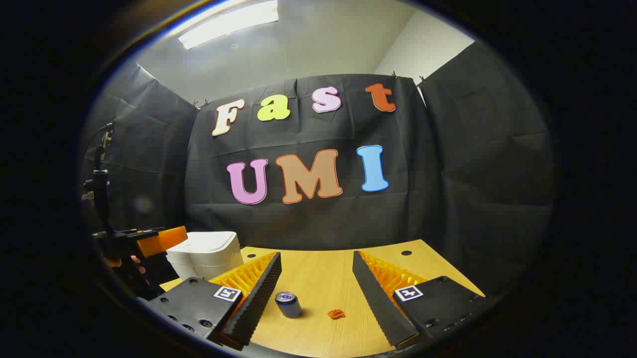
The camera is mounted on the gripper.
Input: Range to the bin at <204, 256>, in centimetres?
Output: 28.2 centimeters
Input: Determine whether the small crumpled paper at <336, 313> is positioned at a distance of less than 80 centimeters from the camera. Write 1 for yes and 0 for no.
Output: 1
Input: Measure how much further back the desk at <324, 273> is relative to the spot at <295, 313>. Use centimetres.
Output: 30.4 centimeters
Input: How far into the scene is the can at <288, 304>, counting from the camera, in centimetres?
Output: 32.0 centimeters
Input: dist the spot at <435, 122> to the small crumpled paper at <336, 313>, in centimetres?
Output: 130.7 centimeters
Input: From this vantage point, how far off is the spot at <347, 209>, in centimetres?
Output: 91.5 centimeters
